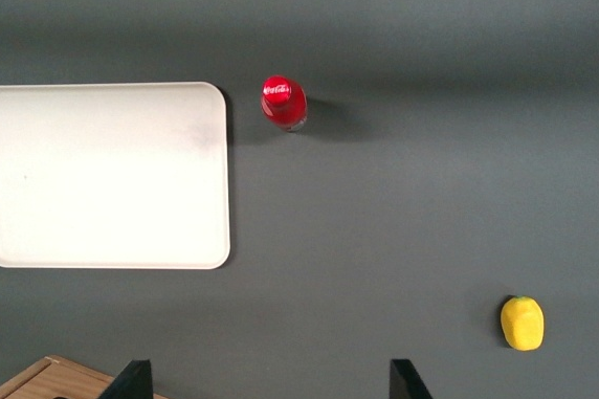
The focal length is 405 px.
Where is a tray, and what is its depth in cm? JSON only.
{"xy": [99, 175], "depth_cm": 58.8}
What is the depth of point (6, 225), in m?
0.605
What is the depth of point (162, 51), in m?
0.557
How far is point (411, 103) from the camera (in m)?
0.556
